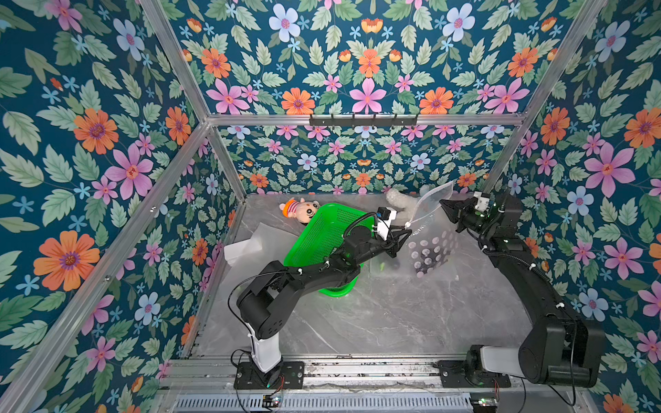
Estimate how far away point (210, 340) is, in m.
0.824
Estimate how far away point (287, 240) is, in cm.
104.9
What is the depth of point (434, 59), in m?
0.803
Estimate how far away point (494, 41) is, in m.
0.766
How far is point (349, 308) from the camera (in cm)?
88.6
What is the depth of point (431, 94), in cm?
89.3
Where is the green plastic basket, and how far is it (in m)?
(322, 233), 1.060 m
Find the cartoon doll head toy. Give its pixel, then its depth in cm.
(305, 212), 105.7 cm
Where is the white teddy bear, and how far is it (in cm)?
(399, 201), 106.9 cm
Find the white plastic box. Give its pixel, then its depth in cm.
(231, 252), 96.9 cm
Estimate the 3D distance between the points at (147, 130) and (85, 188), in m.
0.242
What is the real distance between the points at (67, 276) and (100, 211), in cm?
14.8
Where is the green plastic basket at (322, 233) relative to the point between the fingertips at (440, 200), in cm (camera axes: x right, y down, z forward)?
-39.9, 11.8, 26.7
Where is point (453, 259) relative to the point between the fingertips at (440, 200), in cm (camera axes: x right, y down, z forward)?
11.5, 21.4, 17.9
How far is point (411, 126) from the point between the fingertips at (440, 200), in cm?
32.7
